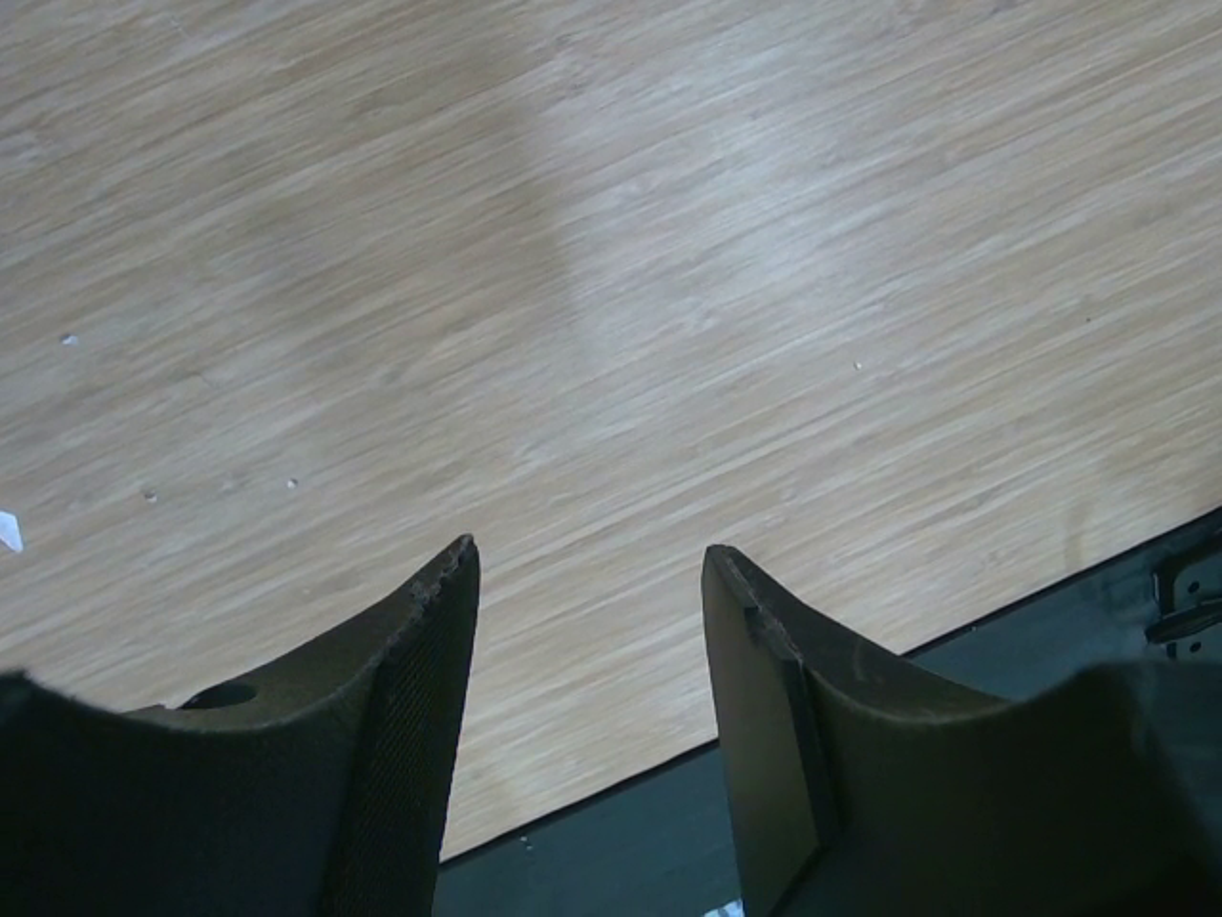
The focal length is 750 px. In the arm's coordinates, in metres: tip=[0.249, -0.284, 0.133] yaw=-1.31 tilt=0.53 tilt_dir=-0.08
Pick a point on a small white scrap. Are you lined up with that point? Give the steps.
Small white scrap: at (10, 533)
Going straight down, the gripper lands at: (532, 386)
Gap right in the image ≈ -0.175 m
Gap up in the image ≈ -0.041 m
Image right, in the arm's axes = (cos(yaw), sin(yaw)) = (cos(-1.31), sin(-1.31)) = (0.258, -0.966)
Image up, in the arm's axes = (-sin(yaw), cos(yaw)) = (0.966, 0.258)
Move = gap right * image right + gap up * image up = -0.175 * (0.258, -0.966) + (-0.041) * (0.966, 0.258) = (-0.085, 0.158) m
Target = tip + move = (0.249, -0.284) + (-0.085, 0.158) = (0.164, -0.126) m
Distance to move = sqrt((-0.085)^2 + 0.158^2) = 0.179 m
Lined up (within 0.02 m)? 0.179 >= 0.02, so no
